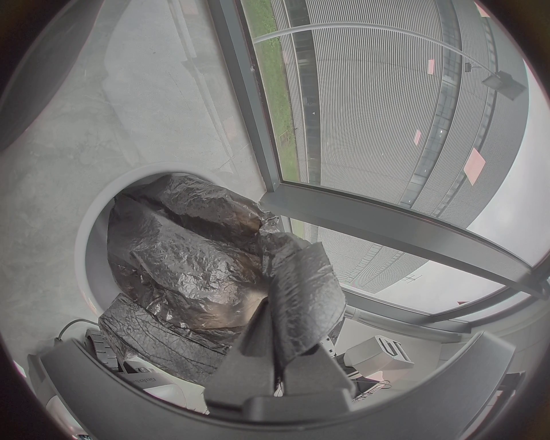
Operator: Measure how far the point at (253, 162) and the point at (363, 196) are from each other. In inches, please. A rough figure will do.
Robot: approximately 19 inches
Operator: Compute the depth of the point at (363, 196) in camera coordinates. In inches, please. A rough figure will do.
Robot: approximately 23 inches
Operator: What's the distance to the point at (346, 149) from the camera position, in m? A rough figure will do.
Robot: approximately 0.48 meters
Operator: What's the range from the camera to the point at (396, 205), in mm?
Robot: approximately 520 millimeters
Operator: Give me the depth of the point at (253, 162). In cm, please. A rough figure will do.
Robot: approximately 58 centimeters
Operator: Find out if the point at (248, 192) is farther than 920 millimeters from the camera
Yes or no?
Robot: no
